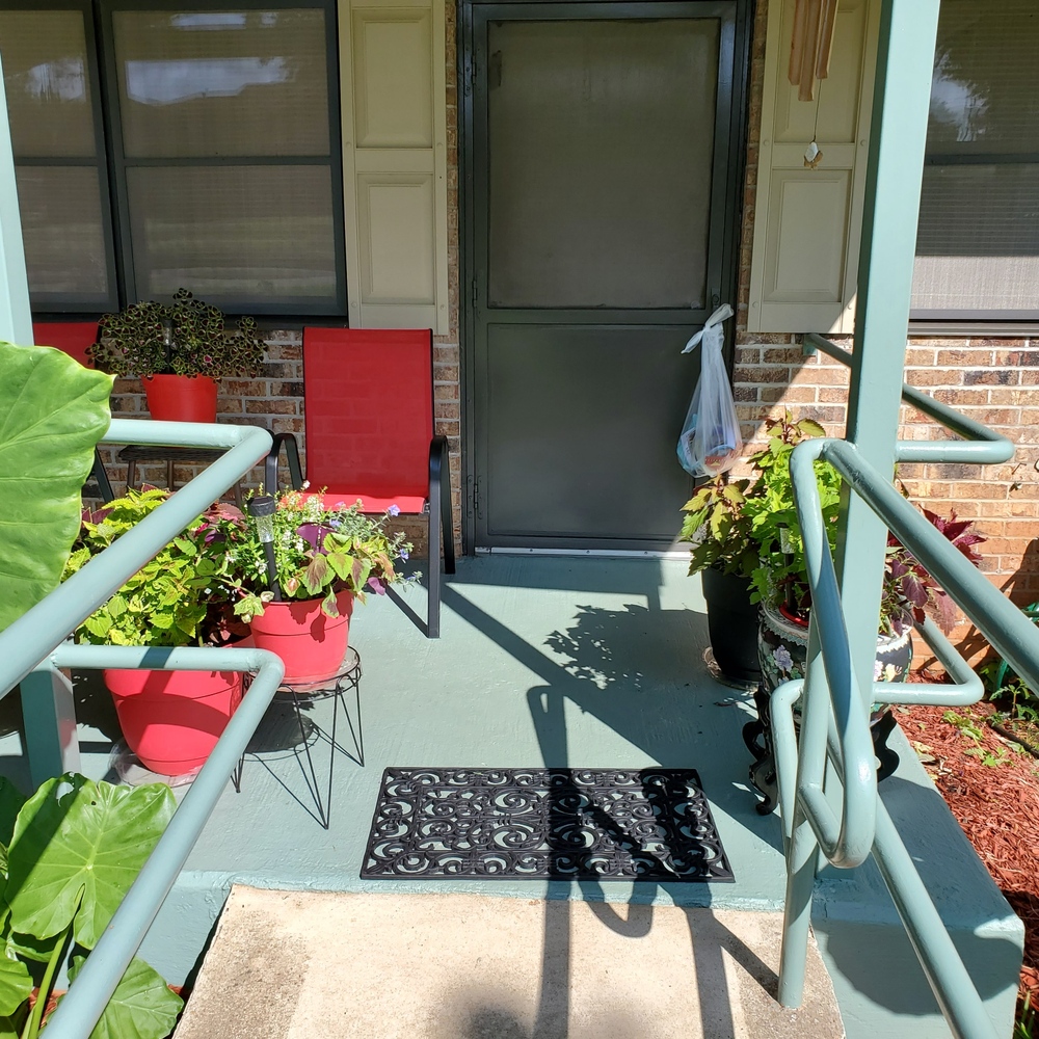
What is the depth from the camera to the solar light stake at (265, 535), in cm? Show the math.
Edge pixels: (267, 494), (275, 601)
Physical size parallel to the image plane ≈ 24.2 cm
Size in the image = sqrt((275 - 267)^2 + (601 - 494)^2) = 107 px
Focal length ≈ 990 px
Distance = focal length * physical size / size in the image = 990 * 24.2 / 107 = 223.9 cm
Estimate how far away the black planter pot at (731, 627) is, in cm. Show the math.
Edge pixels: (726, 574), (742, 686)
Physical size parallel to the image plane ≈ 32.9 cm
Size in the image = sqrt((742 - 726)^2 + (686 - 574)^2) = 113 px
Distance = focal length * physical size / size in the image = 990 * 32.9 / 113 = 288.2 cm
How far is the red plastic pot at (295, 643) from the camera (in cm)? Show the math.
Edge pixels: (249, 627), (349, 627)
Physical size parallel to the image plane ≈ 24.1 cm
Size in the image = 349 - 249 = 100 px
Distance = focal length * physical size / size in the image = 990 * 24.1 / 100 = 238.6 cm
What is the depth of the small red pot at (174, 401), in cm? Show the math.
Edge pixels: (141, 383), (218, 386)
Physical size parallel to the image plane ≈ 27.4 cm
Size in the image = sqrt((218 - 141)^2 + (386 - 383)^2) = 77 px
Distance = focal length * physical size / size in the image = 990 * 27.4 / 77 = 352.3 cm
